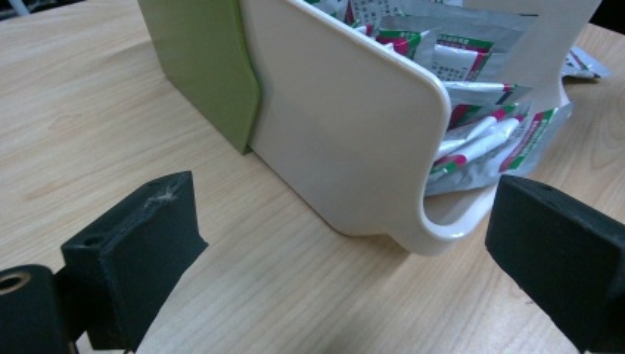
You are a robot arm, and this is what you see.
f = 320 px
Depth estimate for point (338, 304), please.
~6.1 inches
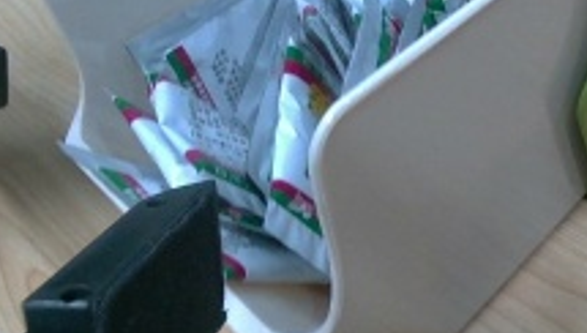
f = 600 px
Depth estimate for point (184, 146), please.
~6.9 inches
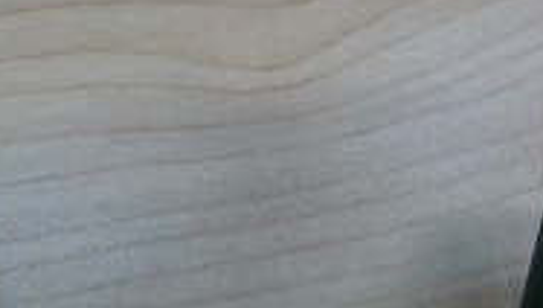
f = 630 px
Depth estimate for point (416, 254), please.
~4.2 inches
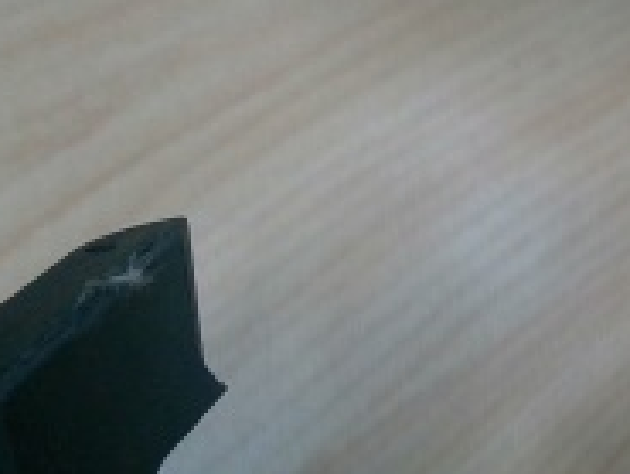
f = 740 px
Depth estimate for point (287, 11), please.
~7.1 inches
